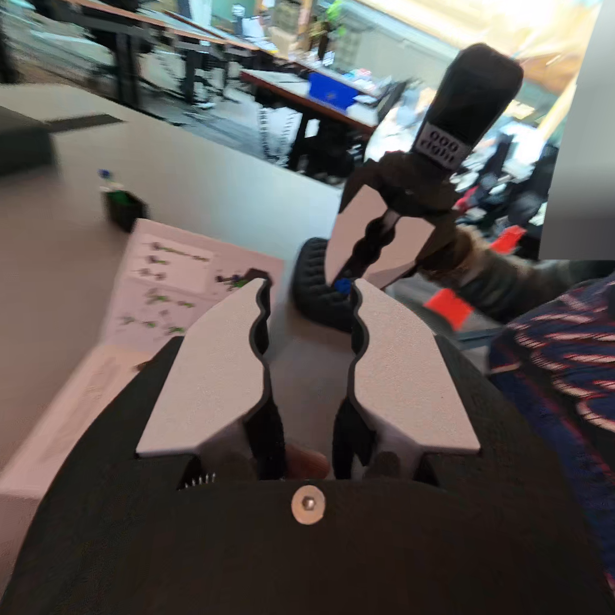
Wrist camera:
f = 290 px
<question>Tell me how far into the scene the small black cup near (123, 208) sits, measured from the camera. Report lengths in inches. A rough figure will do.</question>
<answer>I'd estimate 12 in.</answer>
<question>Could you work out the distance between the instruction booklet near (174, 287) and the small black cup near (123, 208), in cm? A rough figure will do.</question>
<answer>That's roughly 15 cm.</answer>
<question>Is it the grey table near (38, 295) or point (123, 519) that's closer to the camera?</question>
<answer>Point (123, 519) is closer to the camera.</answer>
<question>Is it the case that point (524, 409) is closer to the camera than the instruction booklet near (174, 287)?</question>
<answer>yep</answer>
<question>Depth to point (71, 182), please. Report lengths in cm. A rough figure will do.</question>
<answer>Close to 38 cm.</answer>
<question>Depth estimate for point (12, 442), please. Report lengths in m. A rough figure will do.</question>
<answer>It's roughly 0.17 m from the lens.</answer>
